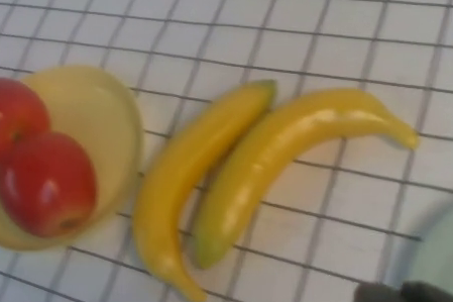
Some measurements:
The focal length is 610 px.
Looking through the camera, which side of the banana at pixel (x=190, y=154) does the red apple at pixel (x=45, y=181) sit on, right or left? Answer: left
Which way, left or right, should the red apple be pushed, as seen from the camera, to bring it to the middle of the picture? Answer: right
